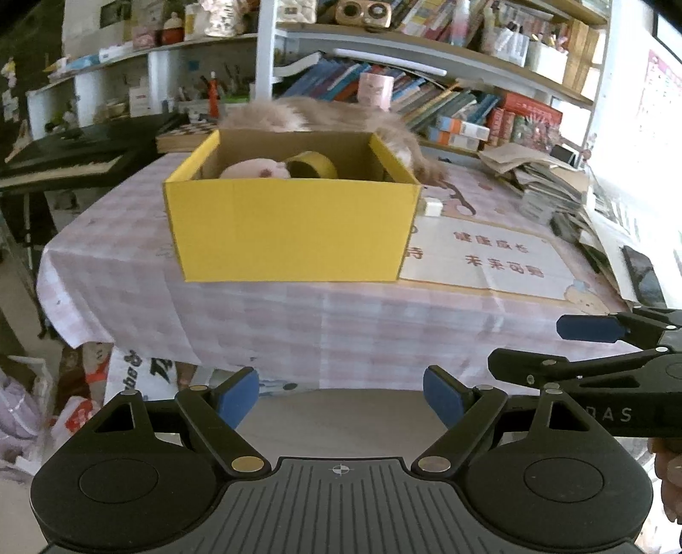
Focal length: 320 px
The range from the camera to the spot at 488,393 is 9 centimeters.
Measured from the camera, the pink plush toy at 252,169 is 37 centimeters away.
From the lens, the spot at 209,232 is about 28 centimeters away.
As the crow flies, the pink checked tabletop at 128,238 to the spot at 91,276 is 9 centimeters.
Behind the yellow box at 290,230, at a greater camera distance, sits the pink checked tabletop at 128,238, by 8 centimeters.
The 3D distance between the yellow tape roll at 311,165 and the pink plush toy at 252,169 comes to 8 centimeters.
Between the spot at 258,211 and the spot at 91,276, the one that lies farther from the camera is the spot at 91,276.
